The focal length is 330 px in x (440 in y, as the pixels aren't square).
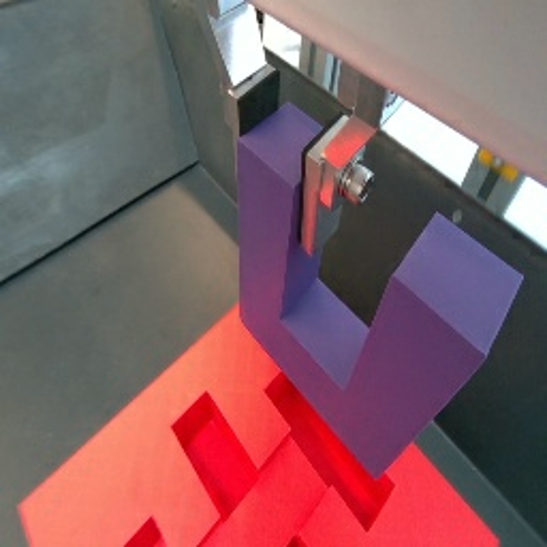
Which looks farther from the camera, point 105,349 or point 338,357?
point 105,349

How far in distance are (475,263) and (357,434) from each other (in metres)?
0.088

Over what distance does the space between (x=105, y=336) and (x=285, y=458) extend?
0.212m

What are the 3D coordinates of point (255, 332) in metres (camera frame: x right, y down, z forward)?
(-0.007, 0.027, 0.200)

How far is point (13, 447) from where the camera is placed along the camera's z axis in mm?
289

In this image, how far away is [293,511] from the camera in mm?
235

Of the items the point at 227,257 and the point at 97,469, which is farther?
the point at 227,257

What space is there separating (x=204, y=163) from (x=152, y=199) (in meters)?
0.084

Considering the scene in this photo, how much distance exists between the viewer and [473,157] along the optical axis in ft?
0.994

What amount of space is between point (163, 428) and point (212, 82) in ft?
1.044

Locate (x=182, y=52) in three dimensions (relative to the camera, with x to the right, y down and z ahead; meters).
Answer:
(-0.115, -0.225, 0.449)

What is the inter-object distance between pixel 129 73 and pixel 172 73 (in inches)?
2.28

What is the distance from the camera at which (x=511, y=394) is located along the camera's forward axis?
0.868 ft

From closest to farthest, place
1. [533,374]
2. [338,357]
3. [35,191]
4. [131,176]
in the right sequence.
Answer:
[338,357]
[533,374]
[35,191]
[131,176]

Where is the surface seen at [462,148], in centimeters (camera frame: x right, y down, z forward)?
(18.3, -8.8, 31.0)

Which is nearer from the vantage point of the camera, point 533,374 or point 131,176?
point 533,374

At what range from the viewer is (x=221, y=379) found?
272mm

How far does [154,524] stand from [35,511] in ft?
0.254

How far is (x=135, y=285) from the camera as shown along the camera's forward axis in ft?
1.241

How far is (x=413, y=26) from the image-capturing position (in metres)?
0.064

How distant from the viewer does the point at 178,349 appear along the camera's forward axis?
342 millimetres

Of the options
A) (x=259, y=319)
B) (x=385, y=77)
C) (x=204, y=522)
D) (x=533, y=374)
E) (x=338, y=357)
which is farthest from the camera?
(x=533, y=374)

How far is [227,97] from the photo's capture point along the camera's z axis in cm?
12.9
